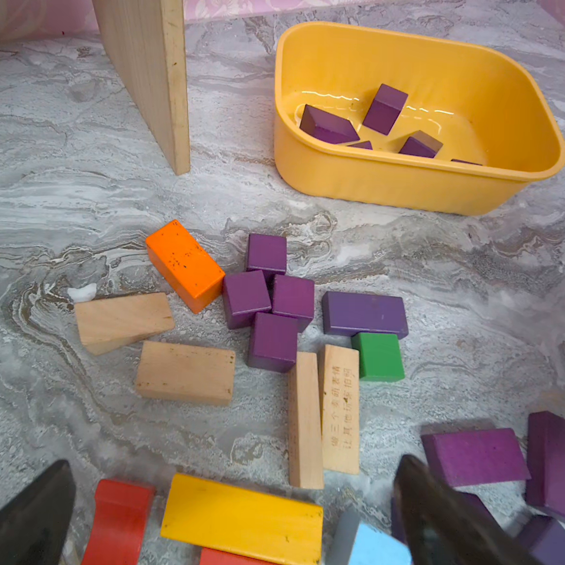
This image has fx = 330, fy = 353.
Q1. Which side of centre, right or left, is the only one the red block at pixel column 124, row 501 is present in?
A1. left

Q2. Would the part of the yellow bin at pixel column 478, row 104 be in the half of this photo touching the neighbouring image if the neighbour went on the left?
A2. no

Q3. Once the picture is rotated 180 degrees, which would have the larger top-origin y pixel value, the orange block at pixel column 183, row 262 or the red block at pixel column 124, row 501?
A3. the orange block

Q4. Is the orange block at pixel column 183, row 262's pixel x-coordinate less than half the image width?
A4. yes

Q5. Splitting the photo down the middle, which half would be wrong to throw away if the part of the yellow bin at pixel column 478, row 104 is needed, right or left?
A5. right

